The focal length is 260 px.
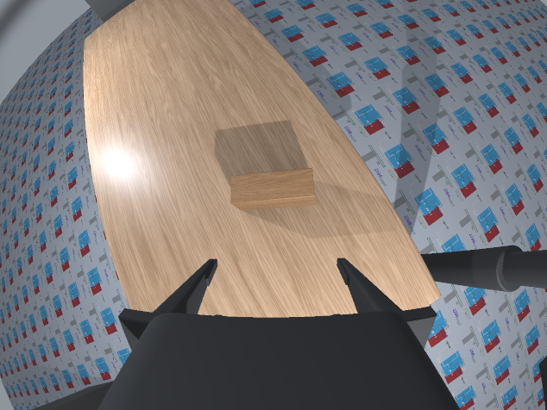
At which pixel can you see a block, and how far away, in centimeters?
(273, 189), 39.3 centimeters

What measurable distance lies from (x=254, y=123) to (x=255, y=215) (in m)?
0.18

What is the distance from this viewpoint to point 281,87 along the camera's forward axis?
1.649 ft

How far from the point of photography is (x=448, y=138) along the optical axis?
1264mm

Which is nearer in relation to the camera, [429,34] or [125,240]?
[125,240]

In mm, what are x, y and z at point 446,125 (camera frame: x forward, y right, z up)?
(1281, 1044, 482)

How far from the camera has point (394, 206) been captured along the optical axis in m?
1.25

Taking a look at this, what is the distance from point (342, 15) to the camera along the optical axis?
1.58m

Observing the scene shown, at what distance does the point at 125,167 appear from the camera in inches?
20.95

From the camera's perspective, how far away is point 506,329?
0.97m

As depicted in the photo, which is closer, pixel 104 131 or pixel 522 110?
pixel 104 131

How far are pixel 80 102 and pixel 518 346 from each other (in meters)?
3.97

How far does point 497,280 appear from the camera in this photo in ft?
1.10

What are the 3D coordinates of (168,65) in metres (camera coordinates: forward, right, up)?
(0.580, -0.278, 0.369)

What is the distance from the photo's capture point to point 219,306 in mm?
433

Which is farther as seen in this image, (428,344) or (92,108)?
(428,344)

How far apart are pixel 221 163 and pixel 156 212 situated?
0.17 meters

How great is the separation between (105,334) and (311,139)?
1830 mm
